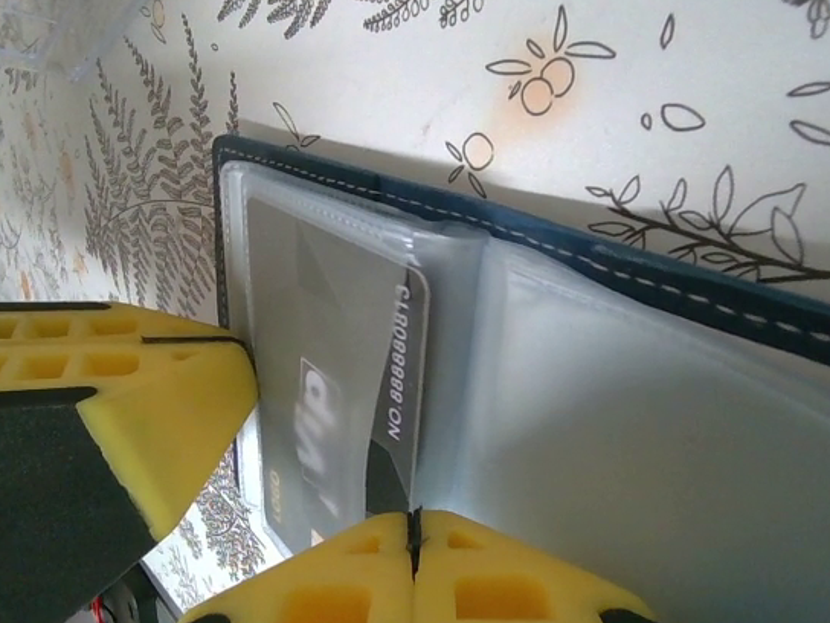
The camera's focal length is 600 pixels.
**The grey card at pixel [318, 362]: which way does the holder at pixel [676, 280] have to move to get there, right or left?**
left

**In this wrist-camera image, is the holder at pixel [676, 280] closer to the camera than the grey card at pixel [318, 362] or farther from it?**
closer

